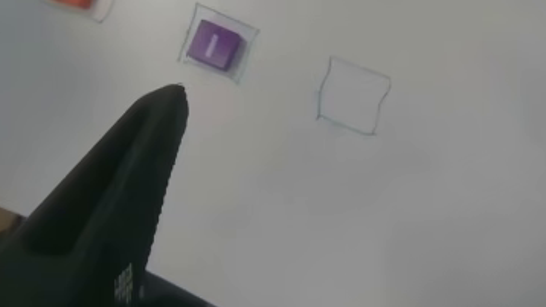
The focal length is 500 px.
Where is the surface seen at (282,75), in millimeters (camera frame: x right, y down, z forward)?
(9, -60, 380)

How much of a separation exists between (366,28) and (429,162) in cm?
11.4

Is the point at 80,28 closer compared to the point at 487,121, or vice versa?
the point at 487,121

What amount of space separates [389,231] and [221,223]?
130 mm

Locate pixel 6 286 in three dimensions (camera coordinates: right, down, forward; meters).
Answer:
(-0.039, 0.019, 0.078)

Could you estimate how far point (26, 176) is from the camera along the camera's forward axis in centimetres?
40.6

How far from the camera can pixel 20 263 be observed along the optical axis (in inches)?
3.21

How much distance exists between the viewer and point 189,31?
1.266 feet

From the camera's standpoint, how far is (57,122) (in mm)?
401

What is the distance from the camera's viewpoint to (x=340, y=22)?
0.37 metres

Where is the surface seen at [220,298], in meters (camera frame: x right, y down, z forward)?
(-0.039, 0.112, 0.396)

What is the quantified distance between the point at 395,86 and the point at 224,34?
13.4cm

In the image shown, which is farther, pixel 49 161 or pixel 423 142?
pixel 49 161

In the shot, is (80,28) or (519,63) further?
(80,28)

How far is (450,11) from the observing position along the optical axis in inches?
14.29

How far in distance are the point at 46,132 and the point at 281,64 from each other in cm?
18.9

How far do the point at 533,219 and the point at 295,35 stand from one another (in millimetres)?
232

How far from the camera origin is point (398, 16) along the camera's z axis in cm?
36.8

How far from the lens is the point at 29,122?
1.325ft

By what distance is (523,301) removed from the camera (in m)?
0.37

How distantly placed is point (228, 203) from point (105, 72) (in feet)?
0.45
